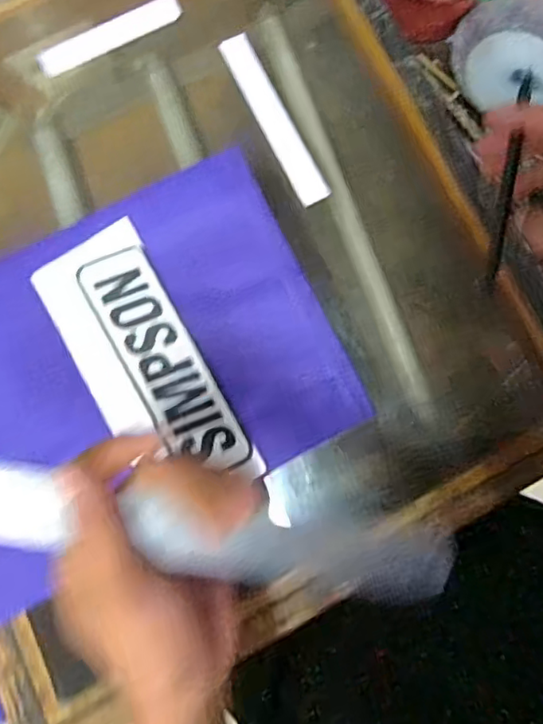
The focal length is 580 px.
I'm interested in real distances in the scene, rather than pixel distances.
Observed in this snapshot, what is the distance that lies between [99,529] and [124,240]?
247 mm

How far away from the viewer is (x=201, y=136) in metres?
0.576

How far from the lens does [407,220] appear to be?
1.959 ft

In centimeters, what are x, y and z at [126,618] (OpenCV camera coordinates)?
(-6.1, 10.6, 29.4)

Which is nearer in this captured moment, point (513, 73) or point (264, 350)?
point (264, 350)

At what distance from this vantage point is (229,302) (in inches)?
18.53

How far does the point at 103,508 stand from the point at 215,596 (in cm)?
7.7

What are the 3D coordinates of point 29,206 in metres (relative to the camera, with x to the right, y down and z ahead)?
(-0.261, -0.174, 0.632)

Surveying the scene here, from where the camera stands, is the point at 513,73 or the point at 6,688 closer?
the point at 6,688

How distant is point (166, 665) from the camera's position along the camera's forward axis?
30.4 cm

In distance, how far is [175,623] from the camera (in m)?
0.308

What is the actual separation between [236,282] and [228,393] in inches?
3.41

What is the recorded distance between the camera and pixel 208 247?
471 millimetres

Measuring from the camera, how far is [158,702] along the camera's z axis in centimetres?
30.6

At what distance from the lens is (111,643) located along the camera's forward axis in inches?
11.54

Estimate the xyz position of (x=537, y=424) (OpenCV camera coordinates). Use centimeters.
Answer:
(21.2, 4.5, 46.0)

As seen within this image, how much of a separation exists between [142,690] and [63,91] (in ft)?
1.710

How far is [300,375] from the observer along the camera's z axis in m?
0.470

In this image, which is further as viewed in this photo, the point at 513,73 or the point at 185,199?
the point at 513,73

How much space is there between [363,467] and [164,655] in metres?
0.207

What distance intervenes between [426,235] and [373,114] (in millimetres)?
144
